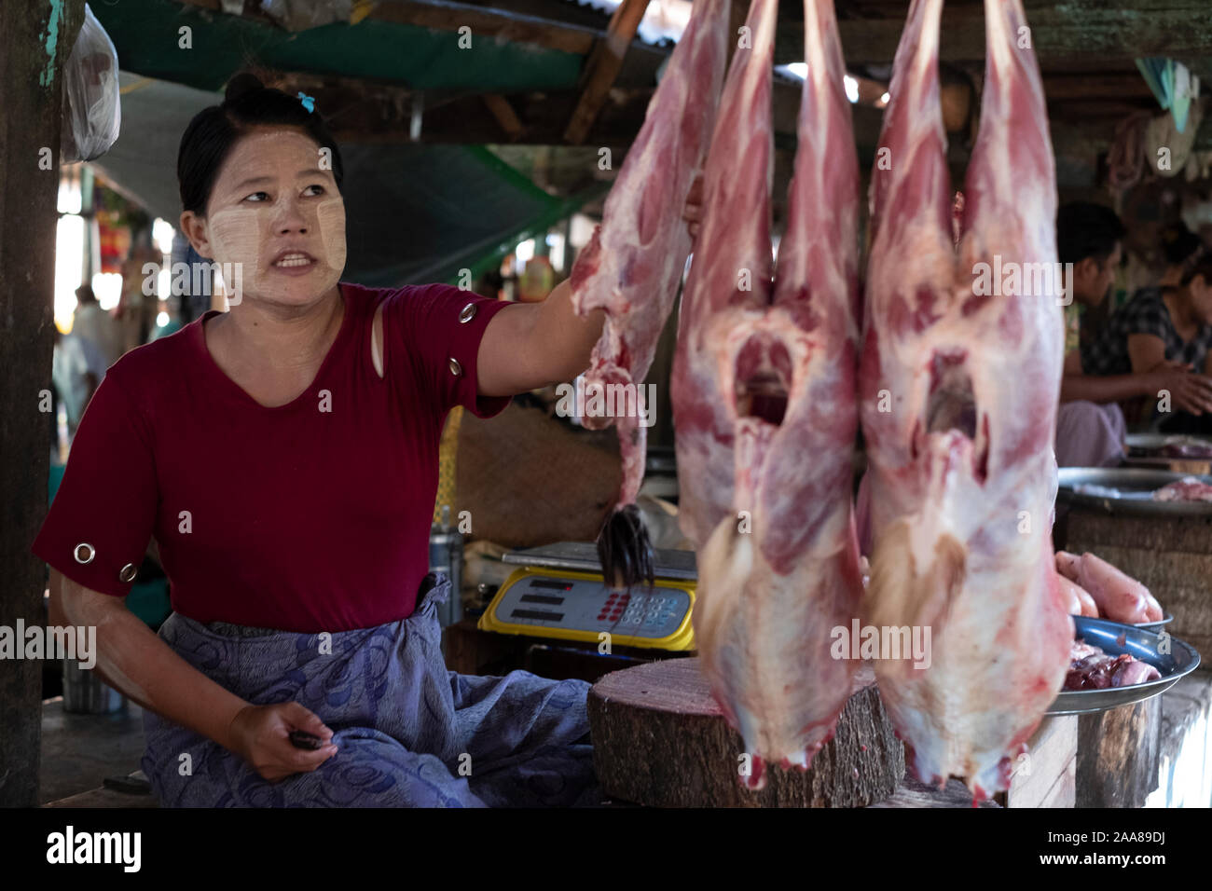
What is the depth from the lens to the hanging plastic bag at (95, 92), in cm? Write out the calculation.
Edge pixels: (88, 5), (85, 161)
Physical size parallel to the image plane ≈ 37.6 cm
Apparent size = √((88 - 85)² + (161 - 5)²) = 156 px
Focal length ≈ 1120 px
Distance from the camera = focal length × physical size / apparent size = 1120 × 37.6 / 156 = 269.9 cm
